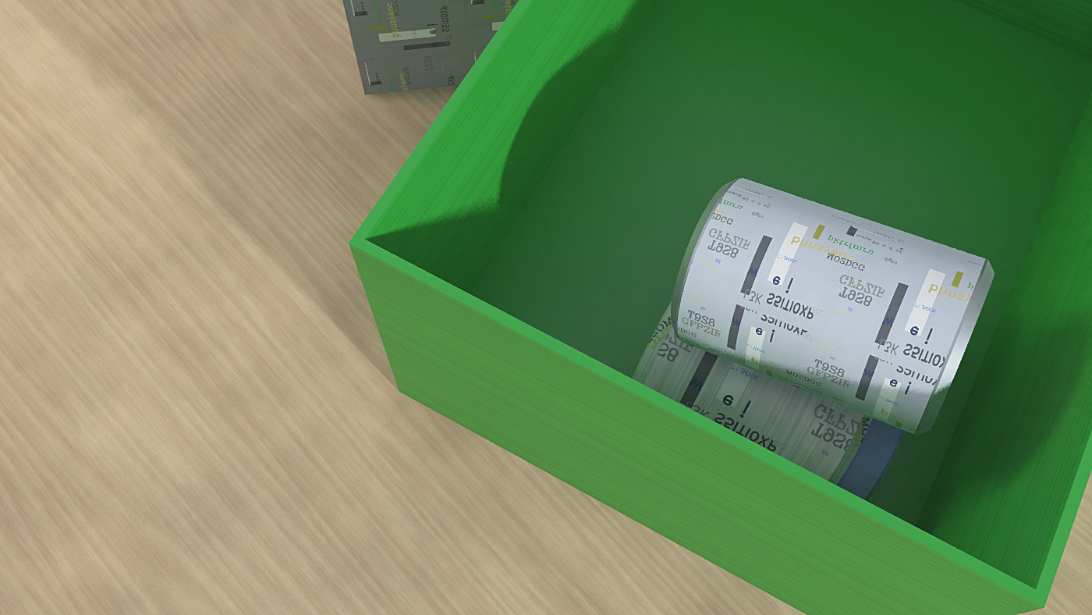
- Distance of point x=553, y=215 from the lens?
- Around 56.3 centimeters.
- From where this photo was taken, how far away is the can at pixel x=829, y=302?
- Close to 38.6 centimeters.
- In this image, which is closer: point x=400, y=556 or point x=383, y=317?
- Point x=383, y=317 sits closer.
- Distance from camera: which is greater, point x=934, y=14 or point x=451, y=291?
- The more distant is point x=934, y=14.
